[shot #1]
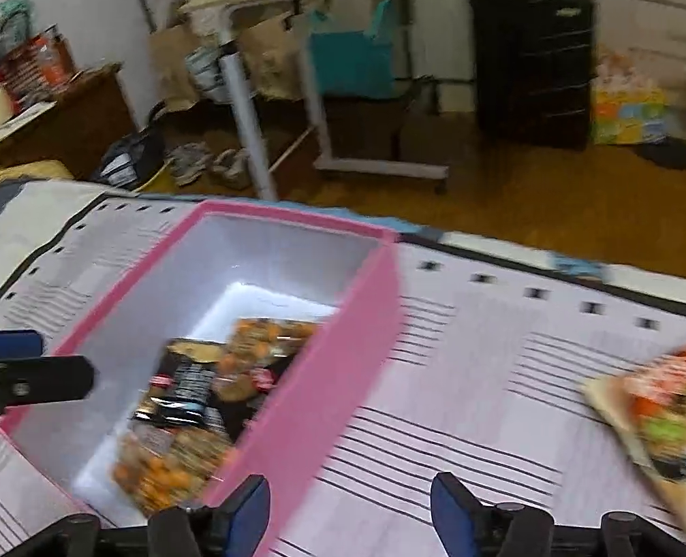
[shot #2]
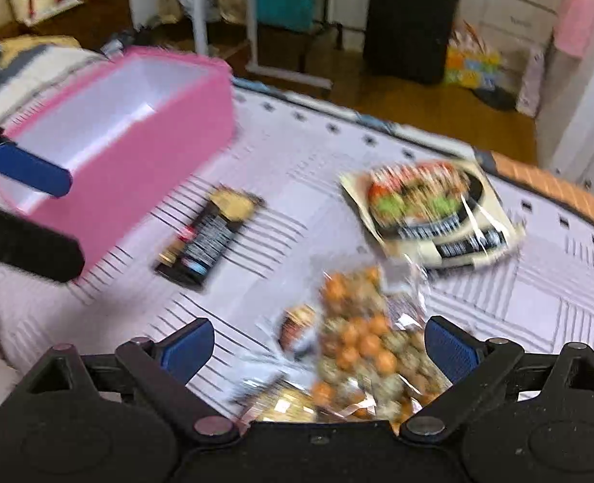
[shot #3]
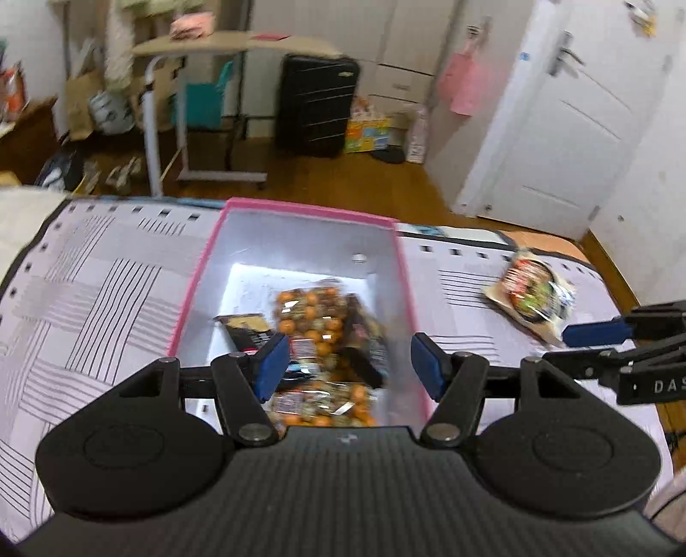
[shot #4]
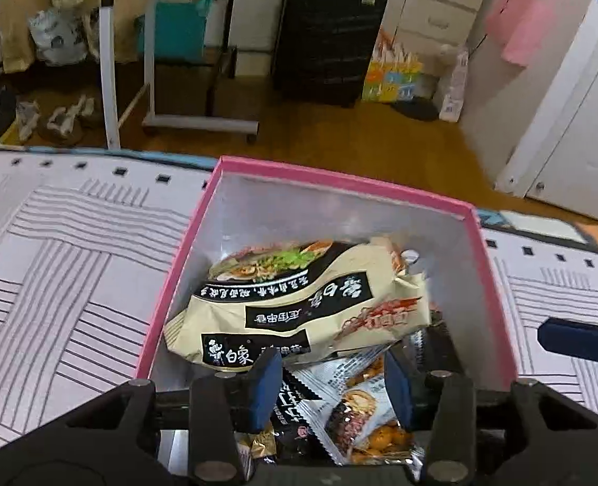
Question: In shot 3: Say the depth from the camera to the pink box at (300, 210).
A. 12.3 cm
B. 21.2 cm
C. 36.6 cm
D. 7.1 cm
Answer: C.

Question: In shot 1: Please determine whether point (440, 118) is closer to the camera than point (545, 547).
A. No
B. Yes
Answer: A.

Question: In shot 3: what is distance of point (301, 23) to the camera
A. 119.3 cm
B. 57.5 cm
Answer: A.

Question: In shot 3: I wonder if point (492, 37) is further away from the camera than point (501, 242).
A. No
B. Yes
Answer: B.

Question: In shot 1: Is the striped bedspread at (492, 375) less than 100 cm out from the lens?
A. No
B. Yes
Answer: B.

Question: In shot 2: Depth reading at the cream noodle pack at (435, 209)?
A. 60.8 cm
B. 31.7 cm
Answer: B.

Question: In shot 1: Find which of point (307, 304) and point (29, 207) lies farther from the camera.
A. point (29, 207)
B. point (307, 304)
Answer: A.

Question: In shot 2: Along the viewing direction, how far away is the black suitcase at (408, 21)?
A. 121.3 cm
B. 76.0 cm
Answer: A.

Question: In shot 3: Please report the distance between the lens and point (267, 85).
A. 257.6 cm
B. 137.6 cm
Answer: B.

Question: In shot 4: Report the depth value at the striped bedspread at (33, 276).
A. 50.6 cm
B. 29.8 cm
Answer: B.

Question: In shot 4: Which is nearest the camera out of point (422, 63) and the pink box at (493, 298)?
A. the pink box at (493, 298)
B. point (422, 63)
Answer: A.

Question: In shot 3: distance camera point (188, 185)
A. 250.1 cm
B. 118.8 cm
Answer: B.

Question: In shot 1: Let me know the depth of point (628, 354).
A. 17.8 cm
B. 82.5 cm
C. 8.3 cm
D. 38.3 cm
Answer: D.

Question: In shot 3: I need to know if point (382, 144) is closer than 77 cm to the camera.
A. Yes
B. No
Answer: B.

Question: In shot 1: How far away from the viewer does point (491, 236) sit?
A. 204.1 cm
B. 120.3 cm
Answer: B.

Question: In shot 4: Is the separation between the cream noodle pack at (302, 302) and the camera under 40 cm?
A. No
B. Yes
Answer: B.

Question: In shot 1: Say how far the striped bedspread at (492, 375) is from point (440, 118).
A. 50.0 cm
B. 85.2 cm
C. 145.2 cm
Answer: C.

